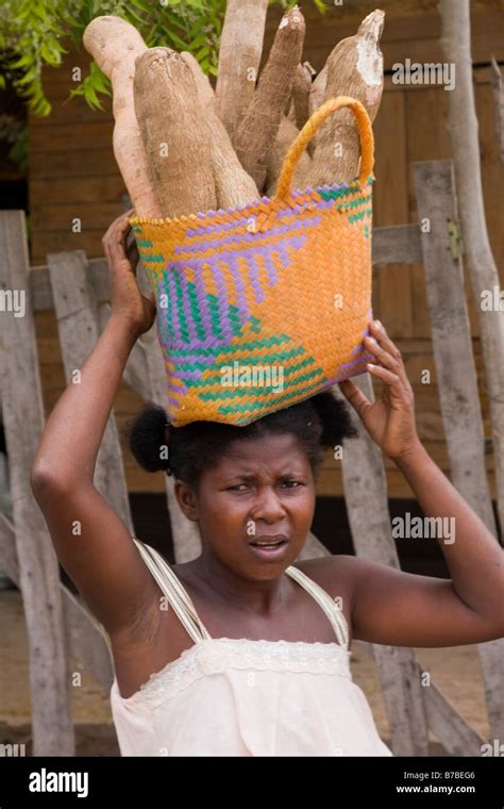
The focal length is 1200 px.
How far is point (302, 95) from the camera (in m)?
2.496
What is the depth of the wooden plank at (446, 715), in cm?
375.6
